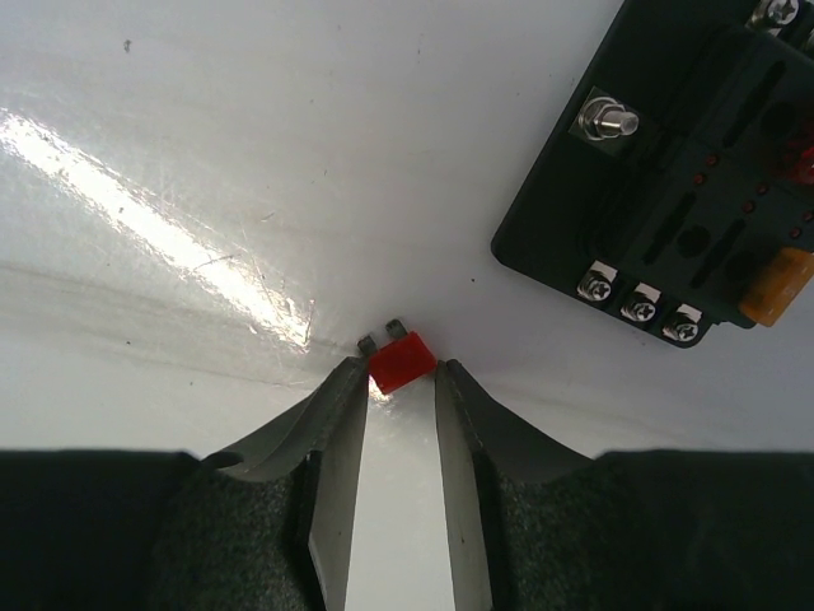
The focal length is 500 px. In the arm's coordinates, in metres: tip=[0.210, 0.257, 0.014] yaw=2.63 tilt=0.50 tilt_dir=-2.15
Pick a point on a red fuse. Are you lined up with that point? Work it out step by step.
Red fuse: at (405, 359)
Going straight down, the gripper lands at: (391, 369)
Offset right in the image ≈ 0.004 m
Offset up in the image ≈ 0.005 m
Image right, in the arm's axes = (cos(yaw), sin(yaw)) = (cos(2.63), sin(2.63)) = (-0.872, 0.490)
Image up, in the arm's axes = (-sin(yaw), cos(yaw)) = (-0.490, -0.872)
Move = offset right × image right + offset up × image up = 0.004 × (-0.872, 0.490) + 0.005 × (-0.490, -0.872) = (-0.006, -0.002) m
New position = tip + move = (0.210, 0.257) + (-0.006, -0.002) = (0.204, 0.255) m
Length of the move = √((-0.006)² + (-0.002)²) = 0.006 m
Lined up (within 0.02 m)? 0.006 < 0.02, so yes
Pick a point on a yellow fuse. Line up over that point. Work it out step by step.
Yellow fuse: at (781, 280)
Going straight down, the gripper lands at: (391, 369)
Offset right in the image ≈ 0.093 m
Offset up in the image ≈ 0.034 m
Image right, in the arm's axes = (cos(yaw), sin(yaw)) = (cos(2.63), sin(2.63)) = (-0.872, 0.490)
Image up, in the arm's axes = (-sin(yaw), cos(yaw)) = (-0.490, -0.872)
Move = offset right × image right + offset up × image up = 0.093 × (-0.872, 0.490) + 0.034 × (-0.490, -0.872) = (-0.098, 0.016) m
New position = tip + move = (0.210, 0.257) + (-0.098, 0.016) = (0.112, 0.273) m
Length of the move = √((-0.098)² + 0.016²) = 0.099 m
Already lined up (within 0.02 m)? 0.099 ≥ 0.02, so no
